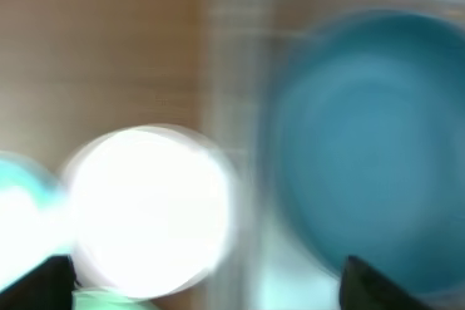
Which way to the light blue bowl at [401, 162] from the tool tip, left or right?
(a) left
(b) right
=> b
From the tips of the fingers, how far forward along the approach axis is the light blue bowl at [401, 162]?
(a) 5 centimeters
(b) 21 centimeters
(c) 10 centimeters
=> b
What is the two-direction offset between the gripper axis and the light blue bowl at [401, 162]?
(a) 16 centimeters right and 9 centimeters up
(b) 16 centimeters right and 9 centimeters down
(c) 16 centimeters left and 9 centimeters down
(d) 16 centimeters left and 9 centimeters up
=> b
